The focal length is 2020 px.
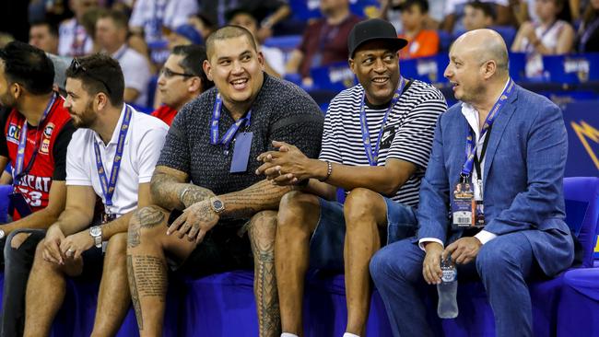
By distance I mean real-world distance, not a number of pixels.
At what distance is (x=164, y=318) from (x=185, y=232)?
1168mm

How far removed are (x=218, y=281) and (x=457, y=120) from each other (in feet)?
6.00

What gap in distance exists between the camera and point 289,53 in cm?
2080

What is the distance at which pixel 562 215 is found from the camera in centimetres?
846

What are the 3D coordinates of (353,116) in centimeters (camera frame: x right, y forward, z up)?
(26, 970, 25)

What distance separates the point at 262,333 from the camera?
9.16 meters

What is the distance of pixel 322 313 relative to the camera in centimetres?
953

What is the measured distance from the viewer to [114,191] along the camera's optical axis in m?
10.8

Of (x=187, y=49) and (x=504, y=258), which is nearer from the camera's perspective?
(x=504, y=258)

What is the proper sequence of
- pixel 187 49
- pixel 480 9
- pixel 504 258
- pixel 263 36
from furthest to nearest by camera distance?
pixel 263 36
pixel 480 9
pixel 187 49
pixel 504 258

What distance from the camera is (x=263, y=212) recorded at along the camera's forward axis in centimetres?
945

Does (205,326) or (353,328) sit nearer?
(353,328)

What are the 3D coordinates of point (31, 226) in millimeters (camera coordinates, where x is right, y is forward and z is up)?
(-1474, 11125, -322)

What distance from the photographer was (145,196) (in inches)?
411

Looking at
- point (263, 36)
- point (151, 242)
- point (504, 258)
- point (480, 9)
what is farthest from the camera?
point (263, 36)

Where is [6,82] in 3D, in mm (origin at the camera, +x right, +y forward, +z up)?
(-1713, 11828, 505)

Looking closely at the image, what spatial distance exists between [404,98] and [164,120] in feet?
10.7

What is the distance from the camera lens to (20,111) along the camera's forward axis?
11844 millimetres

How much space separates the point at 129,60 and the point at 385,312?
1025 centimetres

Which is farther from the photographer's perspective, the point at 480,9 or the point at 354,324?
the point at 480,9

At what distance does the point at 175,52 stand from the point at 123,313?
3031mm

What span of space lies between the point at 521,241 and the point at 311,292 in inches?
68.4

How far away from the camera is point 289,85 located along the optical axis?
405 inches
